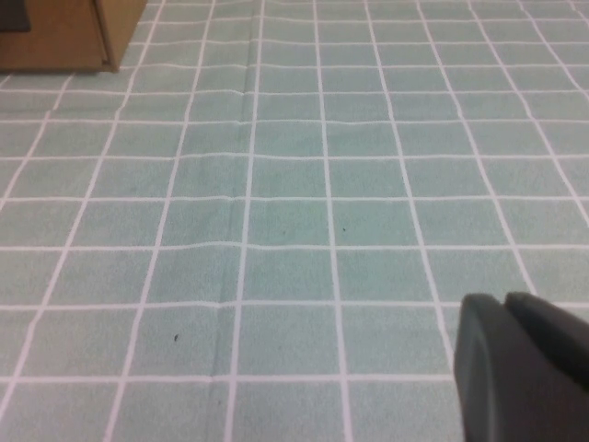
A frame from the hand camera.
depth of the point at x=101, y=119: 38.6 centimetres
farther target (the point at x=52, y=27, the point at x=315, y=37): the point at x=315, y=37
the point at x=305, y=96 ↔ the point at x=52, y=27 distance: 18.6 centimetres
the point at x=359, y=84-the point at x=166, y=299 closer to camera: the point at x=166, y=299
the point at x=241, y=370 depth estimate: 24.4 centimetres
the point at x=305, y=96 observed depth: 40.6 centimetres
